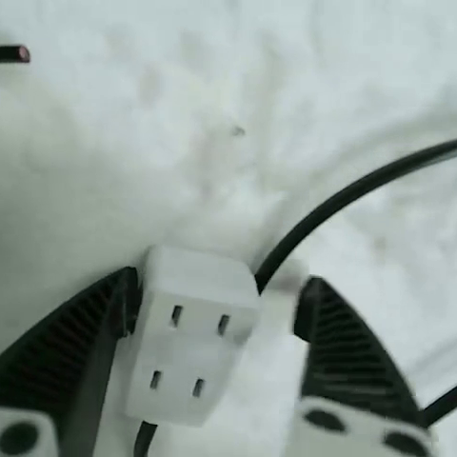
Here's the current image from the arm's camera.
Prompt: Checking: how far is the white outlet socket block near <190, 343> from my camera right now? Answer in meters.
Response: About 0.126 m.

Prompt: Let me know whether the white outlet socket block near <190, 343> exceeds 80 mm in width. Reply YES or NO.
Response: NO.

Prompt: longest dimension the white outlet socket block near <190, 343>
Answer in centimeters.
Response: About 5.7 cm.

